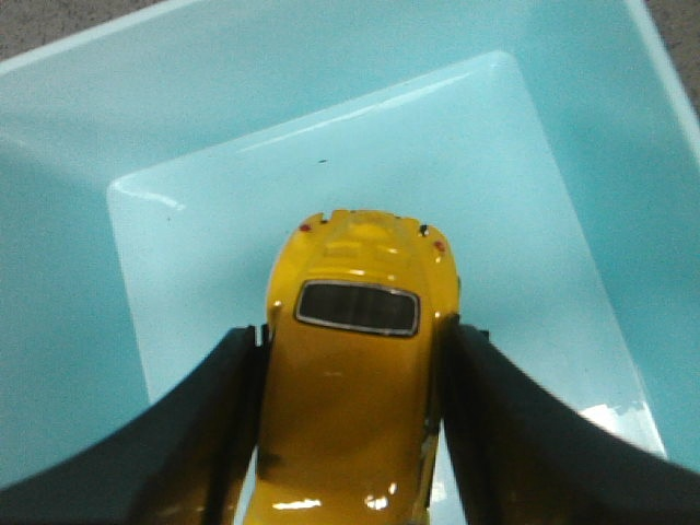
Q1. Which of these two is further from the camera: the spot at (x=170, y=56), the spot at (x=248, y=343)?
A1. The spot at (x=170, y=56)

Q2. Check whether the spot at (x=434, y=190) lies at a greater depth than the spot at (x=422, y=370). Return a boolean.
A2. True

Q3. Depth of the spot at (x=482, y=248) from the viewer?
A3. Roughly 25.0 centimetres

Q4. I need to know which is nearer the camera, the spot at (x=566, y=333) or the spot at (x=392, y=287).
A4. The spot at (x=392, y=287)

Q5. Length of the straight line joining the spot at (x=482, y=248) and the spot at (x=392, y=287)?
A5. Roughly 14.8 centimetres

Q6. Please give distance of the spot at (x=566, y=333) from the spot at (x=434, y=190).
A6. Roughly 8.7 centimetres

